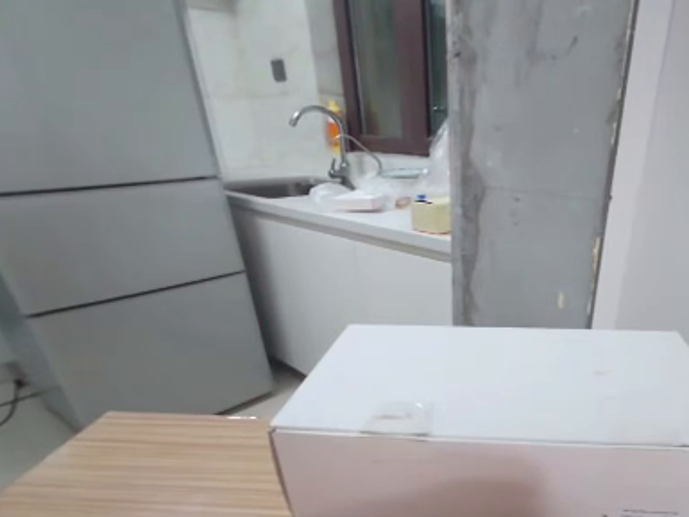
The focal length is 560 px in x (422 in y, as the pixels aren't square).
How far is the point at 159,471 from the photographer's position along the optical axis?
56.8 centimetres

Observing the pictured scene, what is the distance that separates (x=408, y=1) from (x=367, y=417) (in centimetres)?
183.5

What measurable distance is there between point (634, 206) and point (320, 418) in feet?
1.701

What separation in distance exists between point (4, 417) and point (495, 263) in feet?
6.618

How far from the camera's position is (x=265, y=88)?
2.616 meters

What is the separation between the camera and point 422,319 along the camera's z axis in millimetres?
1347

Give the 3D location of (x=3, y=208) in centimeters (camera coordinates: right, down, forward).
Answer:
(-70.0, -12.3, 142.2)

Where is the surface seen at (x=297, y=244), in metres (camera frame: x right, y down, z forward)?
(-0.111, -0.041, 1.602)

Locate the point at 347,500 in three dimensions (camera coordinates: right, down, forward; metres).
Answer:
(0.001, 0.250, 0.412)

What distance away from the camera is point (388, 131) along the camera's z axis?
2.348 metres

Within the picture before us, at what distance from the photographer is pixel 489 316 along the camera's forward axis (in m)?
0.849

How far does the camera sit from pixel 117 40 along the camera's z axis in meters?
1.399

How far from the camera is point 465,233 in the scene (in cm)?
84.4

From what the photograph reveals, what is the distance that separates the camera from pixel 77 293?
1.562m

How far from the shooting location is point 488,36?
719 millimetres
